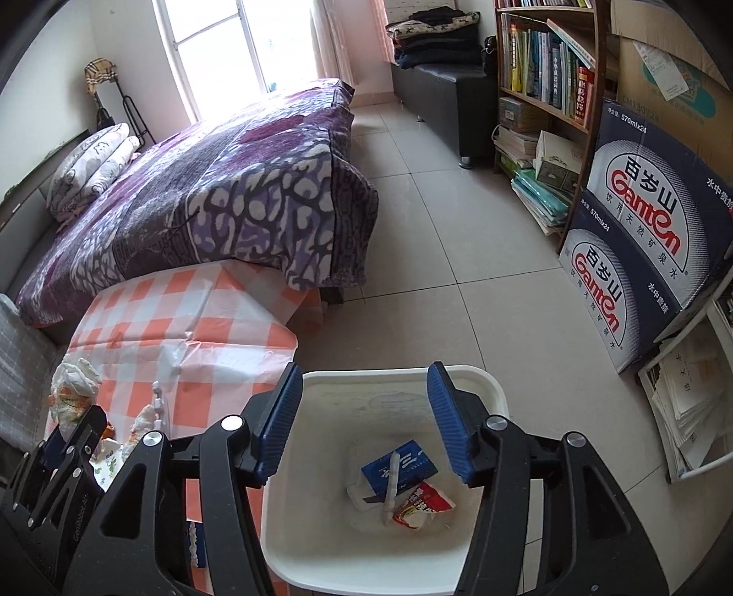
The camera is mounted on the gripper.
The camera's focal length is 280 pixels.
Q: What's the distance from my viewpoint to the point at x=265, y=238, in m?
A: Around 0.441 m.
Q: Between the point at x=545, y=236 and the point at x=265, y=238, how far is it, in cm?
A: Around 76.4 cm.
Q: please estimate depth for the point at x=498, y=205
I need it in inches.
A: Around 32.7 in.
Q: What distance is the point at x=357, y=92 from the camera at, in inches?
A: Around 73.1 in.
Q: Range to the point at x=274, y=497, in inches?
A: Around 8.1 in.
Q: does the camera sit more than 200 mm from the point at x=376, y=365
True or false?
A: True.
